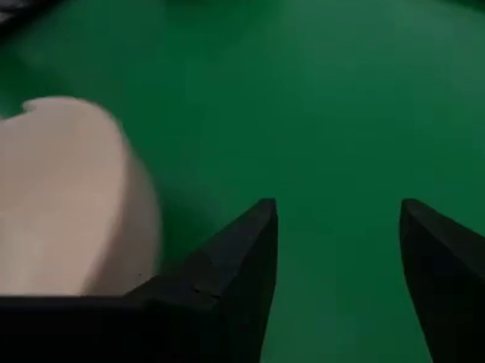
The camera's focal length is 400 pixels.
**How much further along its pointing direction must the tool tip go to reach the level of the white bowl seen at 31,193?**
Looks like 12.1cm.

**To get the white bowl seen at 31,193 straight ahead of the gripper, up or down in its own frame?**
Move down.

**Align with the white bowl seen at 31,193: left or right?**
Looks like left.

